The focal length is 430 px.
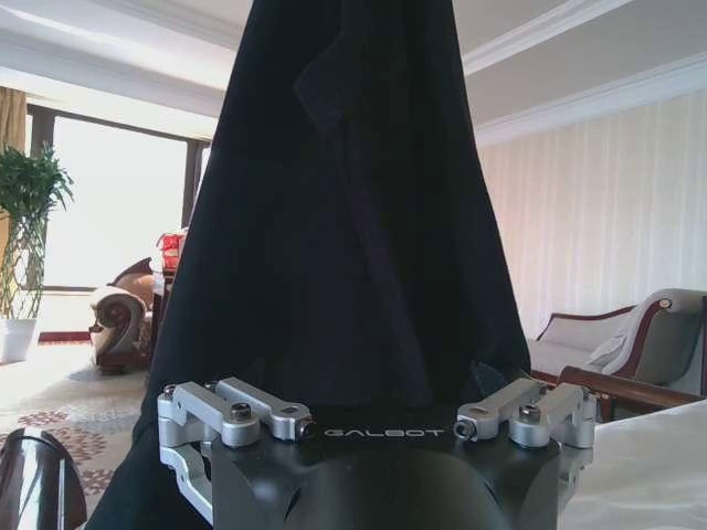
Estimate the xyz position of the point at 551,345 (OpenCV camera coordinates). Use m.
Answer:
(1.630, 0.612, 3.456)

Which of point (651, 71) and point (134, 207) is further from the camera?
point (134, 207)

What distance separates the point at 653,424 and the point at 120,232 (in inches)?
182.97

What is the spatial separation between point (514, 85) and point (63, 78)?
3526 millimetres

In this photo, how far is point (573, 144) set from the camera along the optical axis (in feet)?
11.93

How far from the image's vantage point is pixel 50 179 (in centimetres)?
327.4

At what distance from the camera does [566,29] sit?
8.789 feet

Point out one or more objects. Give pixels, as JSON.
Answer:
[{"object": "black cloth", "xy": [354, 221]}]

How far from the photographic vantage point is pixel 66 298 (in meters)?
4.01

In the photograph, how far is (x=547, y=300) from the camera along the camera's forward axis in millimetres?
3753

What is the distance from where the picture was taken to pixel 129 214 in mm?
4448

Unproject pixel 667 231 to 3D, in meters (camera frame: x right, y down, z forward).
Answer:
(2.251, -0.265, 3.024)

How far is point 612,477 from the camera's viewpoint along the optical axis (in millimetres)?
585

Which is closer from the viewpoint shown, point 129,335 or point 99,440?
point 99,440

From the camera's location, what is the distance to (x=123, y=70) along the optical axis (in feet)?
11.48

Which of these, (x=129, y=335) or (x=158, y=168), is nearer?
(x=129, y=335)

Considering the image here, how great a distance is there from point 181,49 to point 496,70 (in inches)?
92.49

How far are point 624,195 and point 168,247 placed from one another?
129.74 inches
